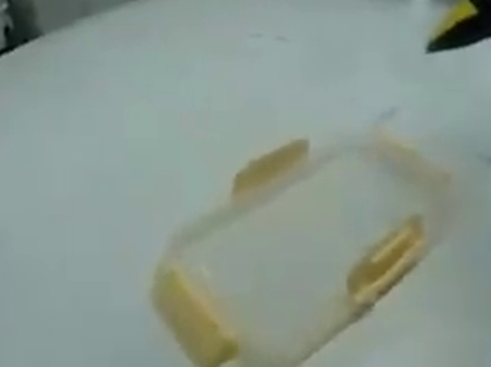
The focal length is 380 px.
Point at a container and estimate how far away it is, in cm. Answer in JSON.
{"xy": [316, 233], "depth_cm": 23.1}
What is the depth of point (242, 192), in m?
0.230
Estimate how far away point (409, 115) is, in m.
0.330
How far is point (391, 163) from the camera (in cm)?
27.7
